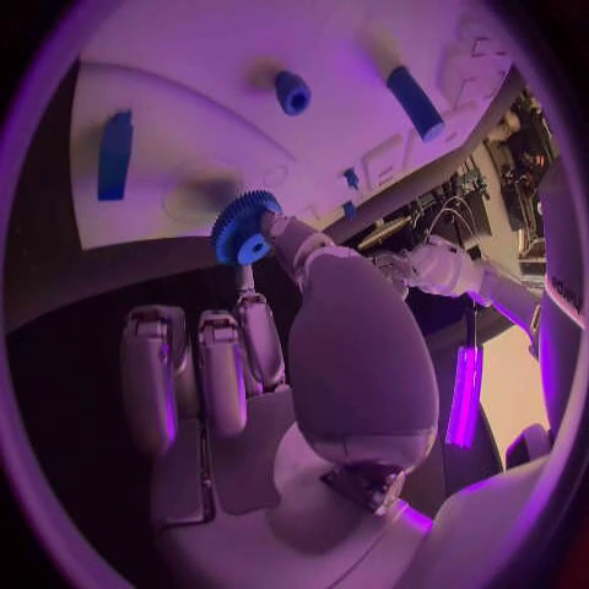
Input: Please report the distance between the lens and the surface at [185, 142]. Answer in a sentence.
Output: Measured from the camera, the surface at [185, 142] is 0.064 m away.
Input: I need to know which is nearer the camera, the surface at [210, 221] or the surface at [161, 222]. Answer in a sentence.
Output: Looking at the surface at [210, 221] and the surface at [161, 222], the camera sits closer to the surface at [161, 222].
Input: Which is the far one, the surface at [286, 151] or the surface at [416, 142]? Answer in a sentence.
Output: Checking the surface at [286, 151] against the surface at [416, 142], the farther from the camera turns out to be the surface at [416, 142].
Input: Quick one: depth of the surface at [285, 179]? Answer in a sentence.
Output: From the lens, the surface at [285, 179] is about 0.141 m away.
Input: Can you tell how far the surface at [266, 174] is from the camera? Tell me briefly.
Output: The depth of the surface at [266, 174] is 0.124 m.
